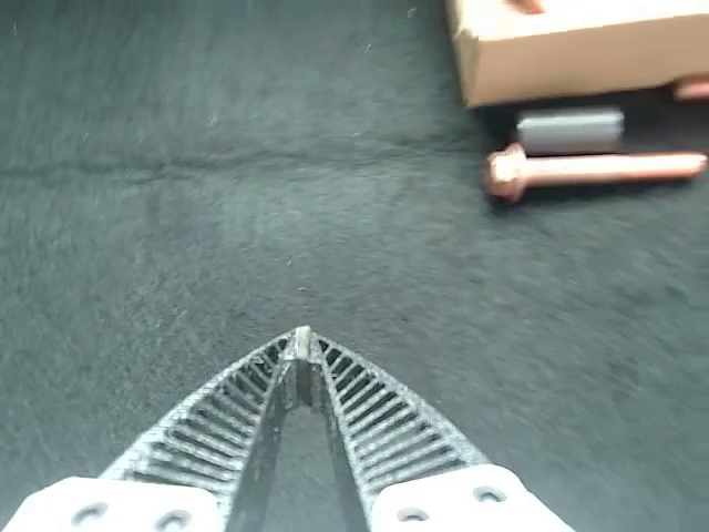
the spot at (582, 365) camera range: 17 cm
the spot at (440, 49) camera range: 20 cm
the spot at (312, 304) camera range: 18 cm
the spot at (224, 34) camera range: 20 cm
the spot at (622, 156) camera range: 18 cm
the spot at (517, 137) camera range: 18 cm
